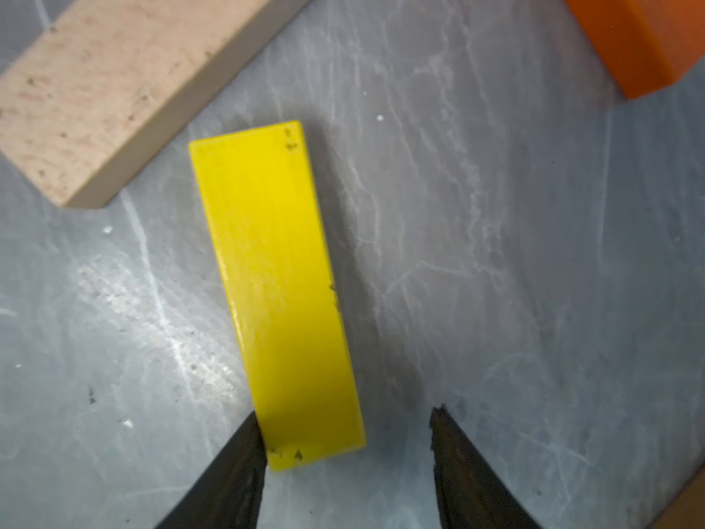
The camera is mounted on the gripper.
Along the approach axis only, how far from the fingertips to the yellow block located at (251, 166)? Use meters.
Roughly 0.019m.
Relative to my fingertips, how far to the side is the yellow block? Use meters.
Left by 0.027m.
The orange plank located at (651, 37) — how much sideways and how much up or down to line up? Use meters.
Right by 0.087m and up by 0.103m.
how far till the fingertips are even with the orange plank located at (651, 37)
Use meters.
Roughly 0.042m.
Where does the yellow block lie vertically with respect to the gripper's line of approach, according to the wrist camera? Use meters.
Up by 0.073m.
